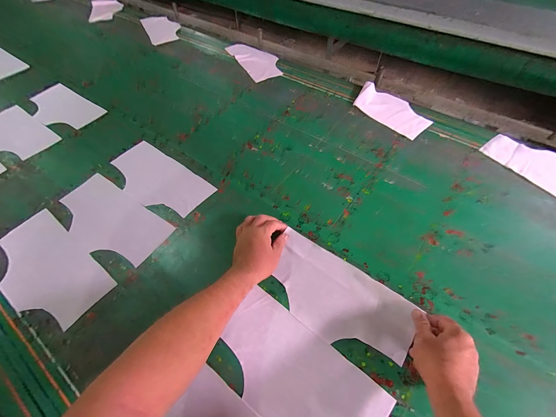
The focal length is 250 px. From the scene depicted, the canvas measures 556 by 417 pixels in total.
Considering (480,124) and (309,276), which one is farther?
(480,124)

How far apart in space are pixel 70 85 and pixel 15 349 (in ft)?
3.112

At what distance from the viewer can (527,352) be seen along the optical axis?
0.431 metres

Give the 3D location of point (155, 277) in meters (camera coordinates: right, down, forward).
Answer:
(-0.256, 0.143, 0.520)

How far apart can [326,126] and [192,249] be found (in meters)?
0.531

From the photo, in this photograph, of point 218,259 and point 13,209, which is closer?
point 218,259

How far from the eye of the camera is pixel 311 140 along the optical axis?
0.737m

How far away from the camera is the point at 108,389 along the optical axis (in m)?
0.267

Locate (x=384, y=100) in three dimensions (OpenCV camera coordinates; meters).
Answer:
(0.356, -0.358, 0.829)

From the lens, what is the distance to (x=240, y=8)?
1925mm

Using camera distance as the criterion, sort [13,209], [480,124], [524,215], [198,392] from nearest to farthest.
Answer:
[198,392], [524,215], [13,209], [480,124]

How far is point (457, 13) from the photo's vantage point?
126.1cm

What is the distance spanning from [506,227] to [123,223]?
898mm

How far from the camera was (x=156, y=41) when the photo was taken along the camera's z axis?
115.5cm

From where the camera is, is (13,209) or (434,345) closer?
(434,345)

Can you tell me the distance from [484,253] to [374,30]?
1.374 metres

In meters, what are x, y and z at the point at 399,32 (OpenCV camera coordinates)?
(0.638, -0.925, 1.309)

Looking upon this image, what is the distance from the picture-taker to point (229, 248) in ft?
1.810

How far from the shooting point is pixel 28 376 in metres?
0.462

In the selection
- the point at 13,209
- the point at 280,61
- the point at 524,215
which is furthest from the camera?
the point at 280,61

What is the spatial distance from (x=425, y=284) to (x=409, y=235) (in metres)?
0.109

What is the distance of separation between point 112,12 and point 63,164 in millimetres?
1172

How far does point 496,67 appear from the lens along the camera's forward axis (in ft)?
3.926
